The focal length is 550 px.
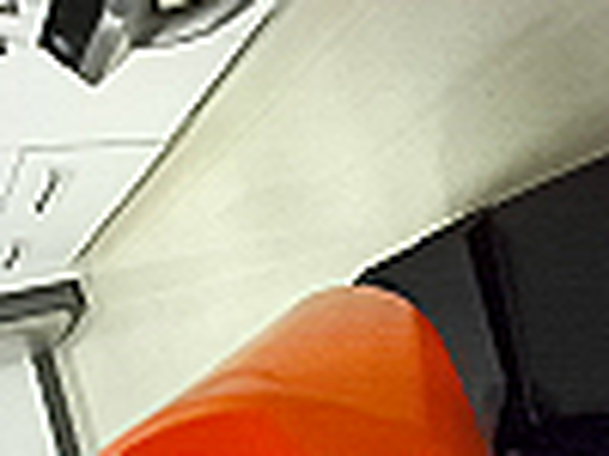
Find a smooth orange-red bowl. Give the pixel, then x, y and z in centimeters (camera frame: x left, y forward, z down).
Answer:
(301, 416), at (0.0, 13.2, 4.5)

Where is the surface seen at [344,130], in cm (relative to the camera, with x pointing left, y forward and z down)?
(-8.5, 115.1, -20.4)

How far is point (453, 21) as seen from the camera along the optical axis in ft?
2.955

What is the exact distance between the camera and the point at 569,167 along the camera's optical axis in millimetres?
778

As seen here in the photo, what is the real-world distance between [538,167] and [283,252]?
0.726 m

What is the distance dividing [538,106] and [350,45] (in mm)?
431

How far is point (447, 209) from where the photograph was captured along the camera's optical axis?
0.966 metres

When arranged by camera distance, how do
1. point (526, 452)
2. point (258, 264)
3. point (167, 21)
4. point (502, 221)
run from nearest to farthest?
1. point (167, 21)
2. point (526, 452)
3. point (502, 221)
4. point (258, 264)

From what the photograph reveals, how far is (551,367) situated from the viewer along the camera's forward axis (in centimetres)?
56.7

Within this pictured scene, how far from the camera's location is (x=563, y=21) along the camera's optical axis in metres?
0.761

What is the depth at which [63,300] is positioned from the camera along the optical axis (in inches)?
102.23

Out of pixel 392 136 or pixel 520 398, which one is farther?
pixel 392 136

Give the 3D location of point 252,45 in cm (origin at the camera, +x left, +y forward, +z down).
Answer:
(12.0, 135.4, -44.0)

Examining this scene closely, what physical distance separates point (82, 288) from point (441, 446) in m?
2.731

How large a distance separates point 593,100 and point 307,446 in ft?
2.551

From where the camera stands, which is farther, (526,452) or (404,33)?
(404,33)

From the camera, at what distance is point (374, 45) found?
1.045 m

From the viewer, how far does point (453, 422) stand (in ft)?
0.456
